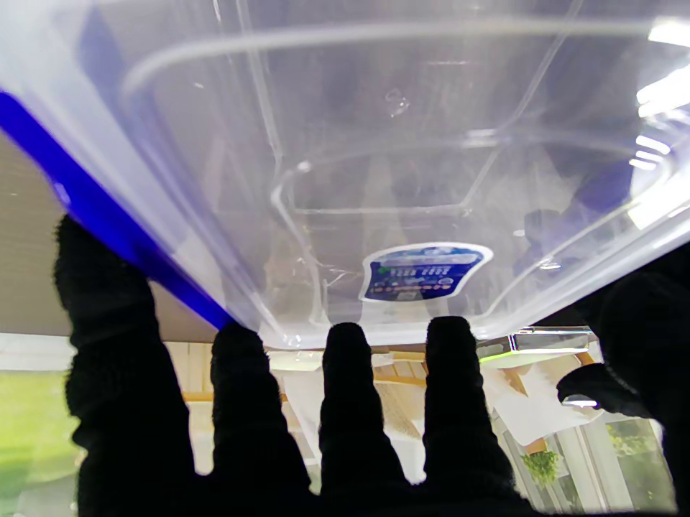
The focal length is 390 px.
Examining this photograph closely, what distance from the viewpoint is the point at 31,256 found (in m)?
0.23

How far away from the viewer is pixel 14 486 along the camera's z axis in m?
0.36

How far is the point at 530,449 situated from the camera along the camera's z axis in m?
0.84

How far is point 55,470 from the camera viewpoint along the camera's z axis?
380mm

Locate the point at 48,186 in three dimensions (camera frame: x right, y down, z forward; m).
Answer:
(-0.136, -0.033, 0.175)

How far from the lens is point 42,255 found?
0.23 meters

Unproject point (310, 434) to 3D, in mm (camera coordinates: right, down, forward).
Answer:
(-48, 239, 534)

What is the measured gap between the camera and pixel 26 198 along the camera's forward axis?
181 mm

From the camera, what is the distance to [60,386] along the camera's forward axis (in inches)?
16.32

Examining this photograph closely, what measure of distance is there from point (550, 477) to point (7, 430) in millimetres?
923

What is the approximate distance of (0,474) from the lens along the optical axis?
0.36 m

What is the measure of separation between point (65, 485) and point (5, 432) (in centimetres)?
7.9

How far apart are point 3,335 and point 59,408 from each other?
9.6 cm
